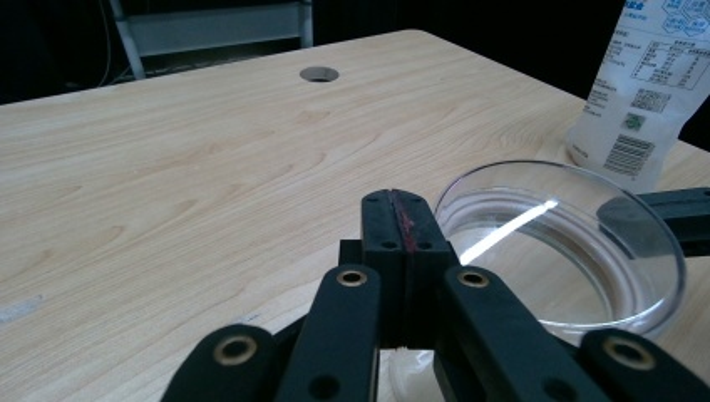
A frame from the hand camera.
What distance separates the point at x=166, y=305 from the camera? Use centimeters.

about 21.0 cm

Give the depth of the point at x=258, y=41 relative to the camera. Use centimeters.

about 160.6 cm

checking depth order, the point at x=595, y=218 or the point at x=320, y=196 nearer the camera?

the point at x=595, y=218

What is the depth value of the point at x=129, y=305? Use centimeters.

about 20.8 cm

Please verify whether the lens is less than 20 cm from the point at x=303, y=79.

no

